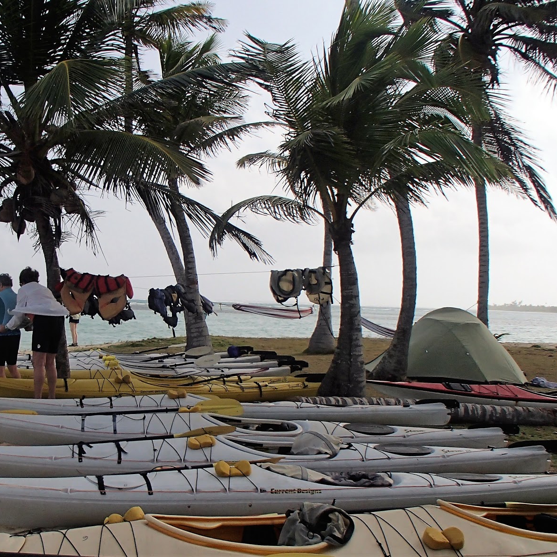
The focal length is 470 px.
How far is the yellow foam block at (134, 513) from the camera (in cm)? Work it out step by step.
Opposite edges: (123, 516), (144, 513)
Actual size ≈ 13.0 cm
Apparent size = √((144 − 123)² + (516 − 513)²) = 21 px
Distance from the camera = focal length × actual size ÷ apparent size = 470 × 13.0 ÷ 21 = 291.0 cm
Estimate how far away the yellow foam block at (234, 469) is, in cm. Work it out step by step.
Opposite edges: (214, 468), (251, 468)
Actual size ≈ 27.4 cm
Apparent size = 251 − 214 = 37 px
Distance from the camera = focal length × actual size ÷ apparent size = 470 × 27.4 ÷ 37 = 348.1 cm
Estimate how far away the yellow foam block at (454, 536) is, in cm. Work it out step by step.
Opposite edges: (448, 527), (462, 548)
Actual size ≈ 14.5 cm
Apparent size = √((462 − 448)² + (548 − 527)²) = 25 px
Distance from the camera = focal length × actual size ÷ apparent size = 470 × 14.5 ÷ 25 = 272.6 cm
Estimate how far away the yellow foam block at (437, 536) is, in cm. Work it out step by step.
Opposite edges: (421, 540), (448, 540)
Actual size ≈ 15.4 cm
Apparent size = 448 − 421 = 27 px
Distance from the camera = focal length × actual size ÷ apparent size = 470 × 15.4 ÷ 27 = 268.1 cm
